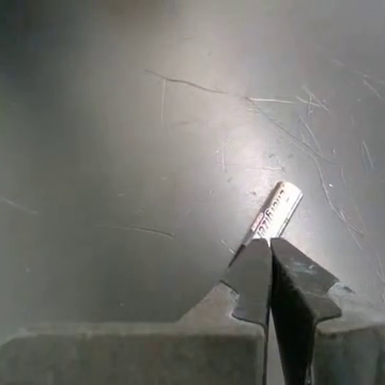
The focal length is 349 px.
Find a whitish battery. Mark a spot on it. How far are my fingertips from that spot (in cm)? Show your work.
Where the fingertips would meet: pixel (267, 253), depth: about 10.9 cm
Whitish battery: pixel (277, 208), depth: about 16.2 cm
Forward = object depth - fingertip depth = 16.2 - 10.9 = 5.3 cm
Right of the fingertips: about 1.0 cm
Down from the fingertips: about -1.2 cm
Total distance = sqrt(forward^2 + right^2 + down^2) = sqrt(5.3^2 + 1.0^2 + (-1.2)^2) = 5.5 cm
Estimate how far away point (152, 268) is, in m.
0.16
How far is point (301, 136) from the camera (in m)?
0.18
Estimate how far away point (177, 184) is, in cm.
17.5
